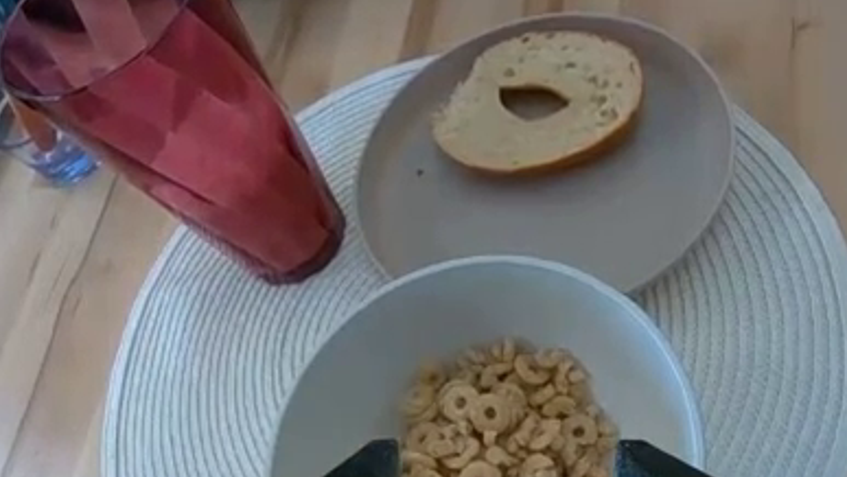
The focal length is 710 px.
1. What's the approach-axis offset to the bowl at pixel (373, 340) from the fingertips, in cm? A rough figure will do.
Around 17 cm.
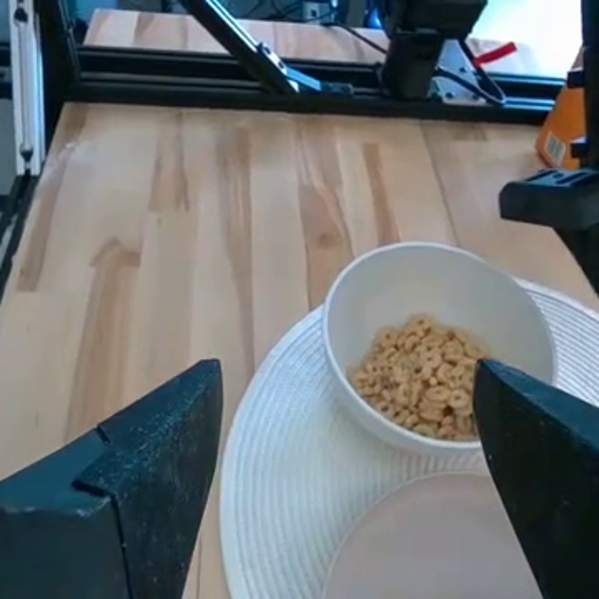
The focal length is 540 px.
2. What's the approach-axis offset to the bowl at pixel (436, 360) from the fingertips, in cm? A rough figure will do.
Around 24 cm.
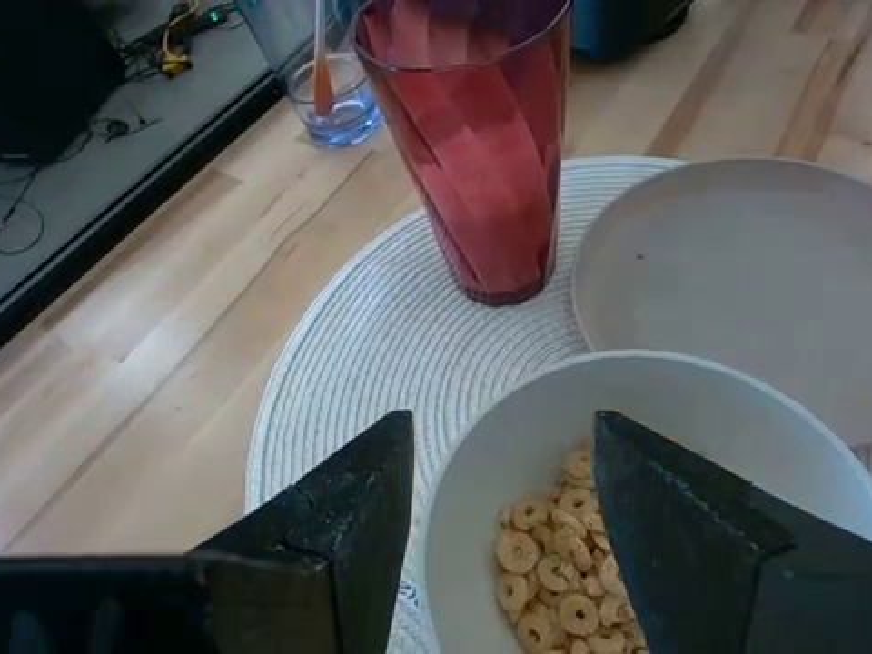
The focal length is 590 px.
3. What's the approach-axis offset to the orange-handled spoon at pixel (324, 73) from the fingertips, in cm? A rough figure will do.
Around 37 cm.
